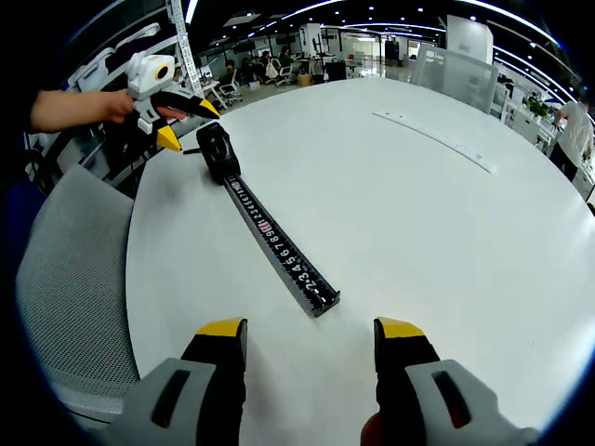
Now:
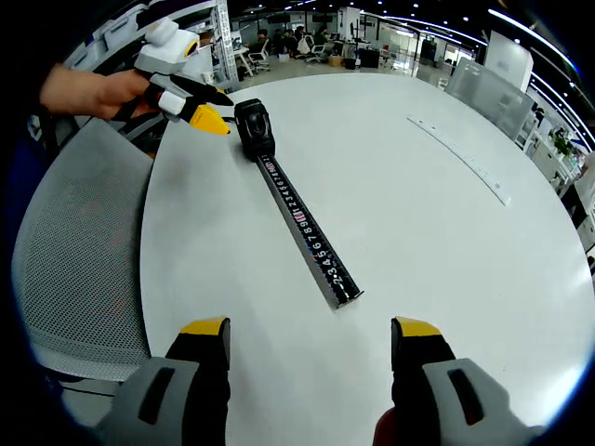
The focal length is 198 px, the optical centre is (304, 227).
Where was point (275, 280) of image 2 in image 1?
[247, 294]
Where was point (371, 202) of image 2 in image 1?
[341, 199]
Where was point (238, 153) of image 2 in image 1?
[207, 179]
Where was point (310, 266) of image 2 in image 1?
[280, 275]
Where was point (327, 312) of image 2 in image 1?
[305, 321]
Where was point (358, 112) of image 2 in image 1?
[323, 119]
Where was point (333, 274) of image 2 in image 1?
[305, 279]
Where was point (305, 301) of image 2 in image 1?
[280, 313]
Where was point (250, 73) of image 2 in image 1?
[224, 106]
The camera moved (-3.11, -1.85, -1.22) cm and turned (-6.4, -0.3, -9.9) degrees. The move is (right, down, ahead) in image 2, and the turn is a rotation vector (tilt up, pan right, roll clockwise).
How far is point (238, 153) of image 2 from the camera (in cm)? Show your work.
Same point in image 1: (207, 179)
Lens distortion: too large to triangulate
Estimated depth: about 30.4 cm
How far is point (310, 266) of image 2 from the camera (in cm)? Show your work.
Same point in image 1: (280, 275)
Lens distortion: small
With the camera's turn undone = (280, 275) rotated by (6.4, 0.3, 9.9) degrees = (276, 248)
Disparity in x = 276 - 310 = -34 px
Pixels from centre = 276 - 304 = -28 px
Depth = (focal length * move right - pixels from centre * move ahead) / disparity = (198 * (-3.11) - (-28) * (-1.22)) / (-34) = (-615.78 - 34.16) / (-34) = -649.94 / (-34) = 19.1 cm
